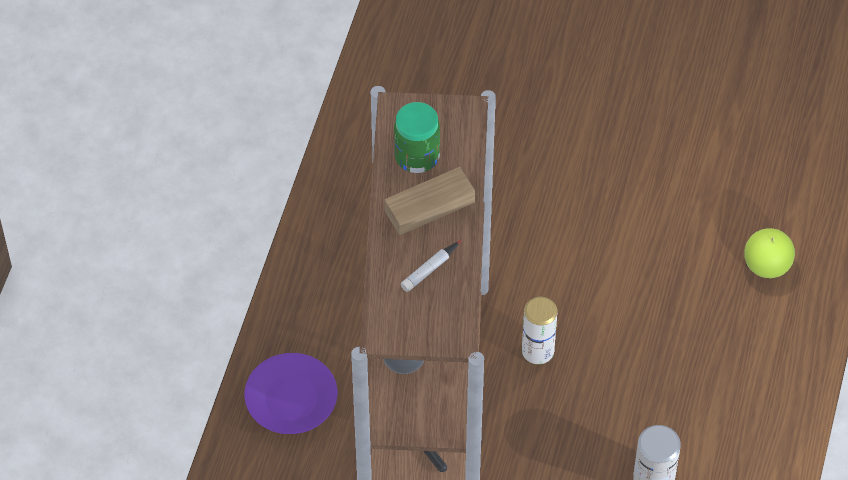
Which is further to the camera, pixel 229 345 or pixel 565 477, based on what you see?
pixel 229 345

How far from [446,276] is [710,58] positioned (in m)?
1.069

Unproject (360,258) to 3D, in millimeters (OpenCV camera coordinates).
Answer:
(-106, 31, 4548)

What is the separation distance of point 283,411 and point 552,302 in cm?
46.7

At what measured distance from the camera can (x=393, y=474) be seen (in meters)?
4.319

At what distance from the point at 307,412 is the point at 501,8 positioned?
877mm

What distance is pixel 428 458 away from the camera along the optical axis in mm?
4334

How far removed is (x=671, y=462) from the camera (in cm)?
422.2

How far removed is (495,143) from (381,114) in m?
0.668

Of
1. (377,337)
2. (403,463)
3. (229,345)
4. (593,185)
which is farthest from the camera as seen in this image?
(229,345)

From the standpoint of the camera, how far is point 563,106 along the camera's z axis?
471.3 cm

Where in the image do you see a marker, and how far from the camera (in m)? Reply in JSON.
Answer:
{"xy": [428, 267], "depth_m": 3.870}

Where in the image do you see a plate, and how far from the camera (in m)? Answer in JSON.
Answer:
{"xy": [290, 393], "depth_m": 4.406}

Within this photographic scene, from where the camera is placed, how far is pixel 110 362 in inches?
213.65

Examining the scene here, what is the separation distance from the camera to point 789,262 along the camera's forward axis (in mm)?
4483

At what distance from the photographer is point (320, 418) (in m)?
4.367

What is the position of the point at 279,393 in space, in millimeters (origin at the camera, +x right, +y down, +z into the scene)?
(-233, 248, 4406)

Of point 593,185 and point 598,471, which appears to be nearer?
point 598,471

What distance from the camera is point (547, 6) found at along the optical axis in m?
4.828
